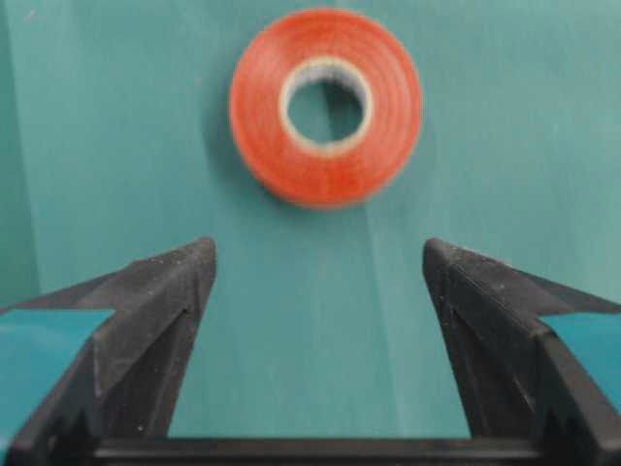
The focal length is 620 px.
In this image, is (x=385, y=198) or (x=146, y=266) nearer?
(x=146, y=266)

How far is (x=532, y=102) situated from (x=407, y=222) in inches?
2.91

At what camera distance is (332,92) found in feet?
0.88

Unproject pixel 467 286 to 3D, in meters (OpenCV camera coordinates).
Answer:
(0.033, 0.014, 0.130)

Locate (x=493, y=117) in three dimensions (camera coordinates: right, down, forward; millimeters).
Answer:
(78, -42, 267)

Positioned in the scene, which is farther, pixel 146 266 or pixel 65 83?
pixel 65 83

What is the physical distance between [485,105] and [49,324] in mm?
213

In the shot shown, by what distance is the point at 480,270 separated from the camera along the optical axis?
13.2 cm

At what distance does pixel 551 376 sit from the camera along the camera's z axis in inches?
3.59

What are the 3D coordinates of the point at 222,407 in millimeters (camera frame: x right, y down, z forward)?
(-34, 75, 249)

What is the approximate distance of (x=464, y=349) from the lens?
13.8cm

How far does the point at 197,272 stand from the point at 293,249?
108 millimetres

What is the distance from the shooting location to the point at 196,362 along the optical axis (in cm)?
25.1

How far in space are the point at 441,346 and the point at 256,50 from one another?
0.14 meters

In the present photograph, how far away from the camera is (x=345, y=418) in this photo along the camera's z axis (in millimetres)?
250

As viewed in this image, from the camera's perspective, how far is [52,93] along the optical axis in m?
0.26

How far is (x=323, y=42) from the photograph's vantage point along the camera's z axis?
25.1cm

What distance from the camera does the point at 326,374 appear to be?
0.826ft

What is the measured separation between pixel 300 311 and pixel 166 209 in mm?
69

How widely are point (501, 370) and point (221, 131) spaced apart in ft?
0.55
